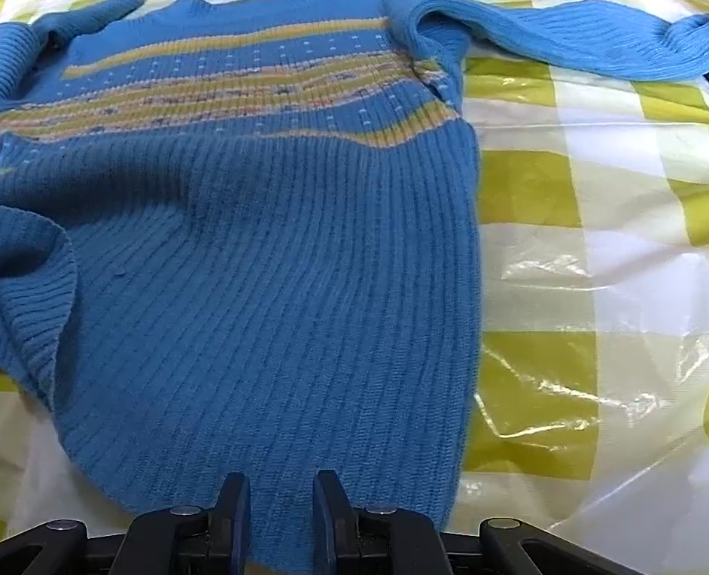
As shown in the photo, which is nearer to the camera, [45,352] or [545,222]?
[45,352]

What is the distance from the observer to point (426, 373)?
0.635 feet

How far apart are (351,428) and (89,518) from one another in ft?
0.347

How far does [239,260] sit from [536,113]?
0.190 metres

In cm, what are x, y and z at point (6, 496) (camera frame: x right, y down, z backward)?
(-14.6, 8.6, -19.2)

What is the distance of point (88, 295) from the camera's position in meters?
0.224

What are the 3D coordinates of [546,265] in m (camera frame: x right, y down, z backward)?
(0.081, -0.011, -0.228)

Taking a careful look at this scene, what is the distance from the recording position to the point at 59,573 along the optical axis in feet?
0.210

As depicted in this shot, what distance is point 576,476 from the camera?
0.179 metres

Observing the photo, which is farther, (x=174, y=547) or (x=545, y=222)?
(x=545, y=222)

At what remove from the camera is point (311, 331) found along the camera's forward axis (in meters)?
0.209

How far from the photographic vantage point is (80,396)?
7.65 inches

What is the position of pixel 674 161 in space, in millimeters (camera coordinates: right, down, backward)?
(180, -74, -272)

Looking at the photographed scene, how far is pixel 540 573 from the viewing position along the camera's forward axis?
0.229 feet

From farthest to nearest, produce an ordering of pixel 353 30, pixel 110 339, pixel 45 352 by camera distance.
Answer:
pixel 353 30 > pixel 110 339 > pixel 45 352

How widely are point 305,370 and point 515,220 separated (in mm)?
119

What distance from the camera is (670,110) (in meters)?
0.304

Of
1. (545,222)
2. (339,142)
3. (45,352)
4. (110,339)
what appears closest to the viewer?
(45,352)

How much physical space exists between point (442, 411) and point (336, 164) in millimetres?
135

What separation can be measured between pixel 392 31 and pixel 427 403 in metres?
0.274

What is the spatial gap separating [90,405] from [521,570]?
0.574 feet

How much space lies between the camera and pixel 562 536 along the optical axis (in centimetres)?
17.1

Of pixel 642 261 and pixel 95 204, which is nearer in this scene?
pixel 642 261
